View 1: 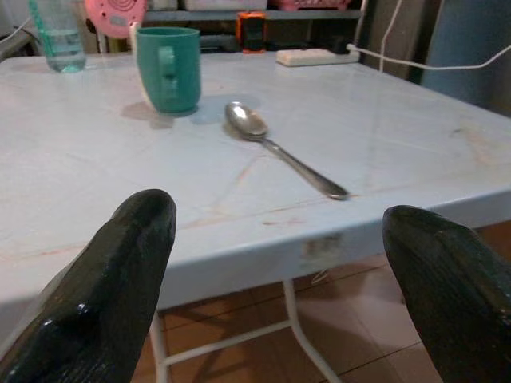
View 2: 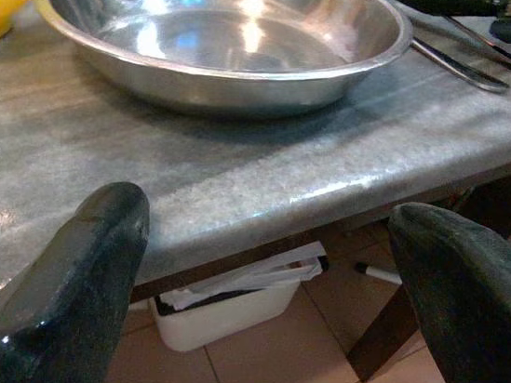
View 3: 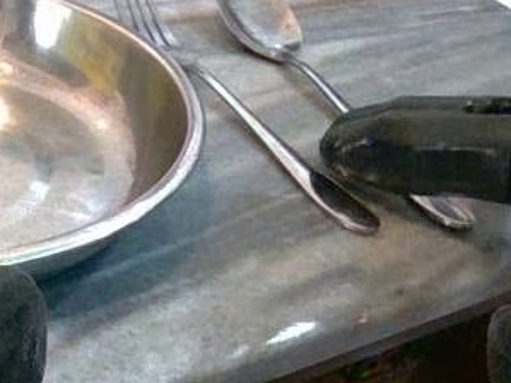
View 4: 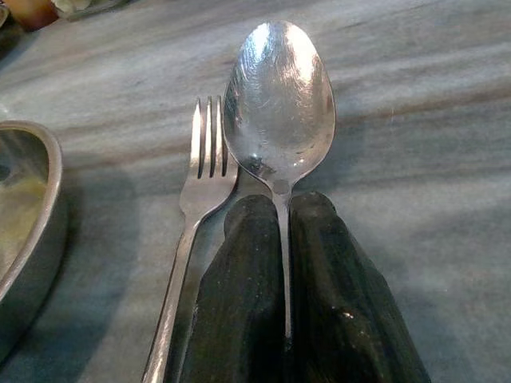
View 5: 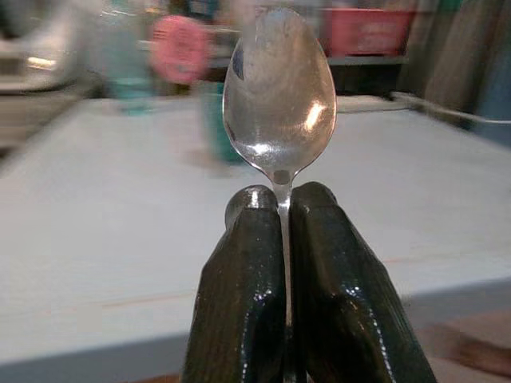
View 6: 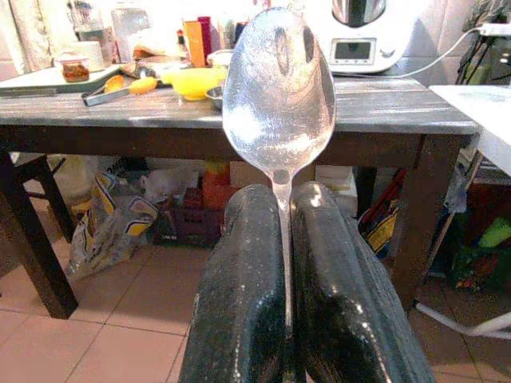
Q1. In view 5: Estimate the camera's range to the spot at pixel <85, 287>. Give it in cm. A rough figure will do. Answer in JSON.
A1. {"value_cm": 23}

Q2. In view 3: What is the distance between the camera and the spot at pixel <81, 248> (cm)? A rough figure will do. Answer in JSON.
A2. {"value_cm": 16}

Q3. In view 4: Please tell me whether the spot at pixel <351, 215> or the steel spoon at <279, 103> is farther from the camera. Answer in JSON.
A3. {"value": "steel spoon at <279, 103>"}

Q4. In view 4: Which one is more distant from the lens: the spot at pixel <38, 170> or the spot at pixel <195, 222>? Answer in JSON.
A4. {"value": "spot at pixel <38, 170>"}

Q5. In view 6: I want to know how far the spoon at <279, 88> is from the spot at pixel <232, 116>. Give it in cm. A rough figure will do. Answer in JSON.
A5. {"value_cm": 2}

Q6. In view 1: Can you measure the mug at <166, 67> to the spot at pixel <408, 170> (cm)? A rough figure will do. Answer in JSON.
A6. {"value_cm": 27}

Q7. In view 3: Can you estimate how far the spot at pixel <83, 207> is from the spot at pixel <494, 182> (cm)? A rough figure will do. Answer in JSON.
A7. {"value_cm": 13}

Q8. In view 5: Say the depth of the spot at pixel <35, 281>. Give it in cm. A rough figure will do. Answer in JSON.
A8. {"value_cm": 23}

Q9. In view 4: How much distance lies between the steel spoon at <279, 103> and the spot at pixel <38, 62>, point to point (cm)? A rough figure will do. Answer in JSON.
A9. {"value_cm": 26}

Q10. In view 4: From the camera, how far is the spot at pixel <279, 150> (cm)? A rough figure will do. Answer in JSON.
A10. {"value_cm": 12}

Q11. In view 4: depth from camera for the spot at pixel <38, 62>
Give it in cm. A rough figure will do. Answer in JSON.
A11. {"value_cm": 28}

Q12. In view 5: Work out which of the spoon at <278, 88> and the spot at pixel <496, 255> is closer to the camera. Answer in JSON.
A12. {"value": "spoon at <278, 88>"}

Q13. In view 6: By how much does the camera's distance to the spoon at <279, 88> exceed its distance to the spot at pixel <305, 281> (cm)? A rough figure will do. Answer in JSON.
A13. {"value_cm": 5}

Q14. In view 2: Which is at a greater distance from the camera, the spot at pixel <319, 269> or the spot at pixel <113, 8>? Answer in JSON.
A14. {"value": "spot at pixel <319, 269>"}

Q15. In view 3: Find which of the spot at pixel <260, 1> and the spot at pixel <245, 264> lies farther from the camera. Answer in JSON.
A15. {"value": "spot at pixel <260, 1>"}

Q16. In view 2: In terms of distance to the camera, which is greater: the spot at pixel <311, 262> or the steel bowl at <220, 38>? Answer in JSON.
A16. {"value": "spot at pixel <311, 262>"}

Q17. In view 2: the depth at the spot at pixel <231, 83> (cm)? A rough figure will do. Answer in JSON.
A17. {"value_cm": 12}

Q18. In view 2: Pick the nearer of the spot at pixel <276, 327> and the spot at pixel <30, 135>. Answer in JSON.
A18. {"value": "spot at pixel <30, 135>"}

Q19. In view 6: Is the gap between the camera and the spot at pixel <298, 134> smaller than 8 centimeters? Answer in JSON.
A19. {"value": false}

